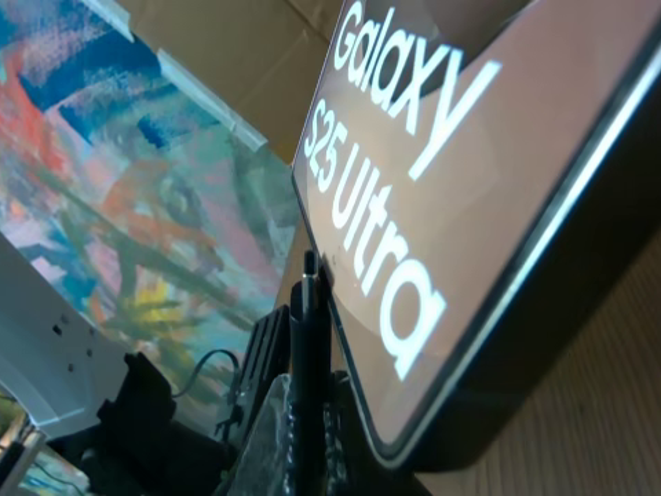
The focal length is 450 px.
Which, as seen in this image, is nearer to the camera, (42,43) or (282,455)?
(282,455)

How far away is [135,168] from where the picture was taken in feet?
2.945

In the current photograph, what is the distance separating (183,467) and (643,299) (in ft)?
1.110

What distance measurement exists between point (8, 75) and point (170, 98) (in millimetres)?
323

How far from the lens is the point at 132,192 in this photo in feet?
3.091

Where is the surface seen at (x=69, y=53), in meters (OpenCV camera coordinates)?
(-0.459, -0.343, 0.748)

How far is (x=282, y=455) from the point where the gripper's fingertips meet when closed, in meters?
0.027

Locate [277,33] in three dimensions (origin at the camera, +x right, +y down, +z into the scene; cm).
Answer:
(-8.2, -32.7, 67.4)

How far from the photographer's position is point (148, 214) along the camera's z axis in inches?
38.62

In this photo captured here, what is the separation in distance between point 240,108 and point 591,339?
2.168 ft

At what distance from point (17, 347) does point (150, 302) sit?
994mm

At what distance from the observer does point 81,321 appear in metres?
0.301

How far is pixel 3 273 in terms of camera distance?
25.6 cm

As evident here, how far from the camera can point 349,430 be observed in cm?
7.4

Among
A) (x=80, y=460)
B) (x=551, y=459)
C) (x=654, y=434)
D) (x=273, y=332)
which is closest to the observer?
(x=654, y=434)

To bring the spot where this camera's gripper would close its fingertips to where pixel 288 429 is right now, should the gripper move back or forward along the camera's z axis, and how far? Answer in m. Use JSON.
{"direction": "back", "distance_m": 0.019}

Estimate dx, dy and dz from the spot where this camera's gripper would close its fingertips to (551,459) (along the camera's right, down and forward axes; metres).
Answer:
(0.117, 0.072, 0.136)

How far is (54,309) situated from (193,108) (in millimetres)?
586

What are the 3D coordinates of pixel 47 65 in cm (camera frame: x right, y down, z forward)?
(-51.4, -33.2, 77.0)

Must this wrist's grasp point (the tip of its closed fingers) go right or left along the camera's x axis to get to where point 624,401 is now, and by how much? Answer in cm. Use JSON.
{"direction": "right", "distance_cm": 14.8}

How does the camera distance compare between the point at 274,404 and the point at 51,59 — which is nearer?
the point at 274,404

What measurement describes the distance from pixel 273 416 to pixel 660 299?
244 millimetres

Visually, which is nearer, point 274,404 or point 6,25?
point 274,404

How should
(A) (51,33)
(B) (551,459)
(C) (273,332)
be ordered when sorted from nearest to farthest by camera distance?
(B) (551,459)
(C) (273,332)
(A) (51,33)

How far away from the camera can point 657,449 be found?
8.00 inches

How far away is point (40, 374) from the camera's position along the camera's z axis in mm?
271

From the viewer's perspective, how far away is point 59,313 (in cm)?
28.5
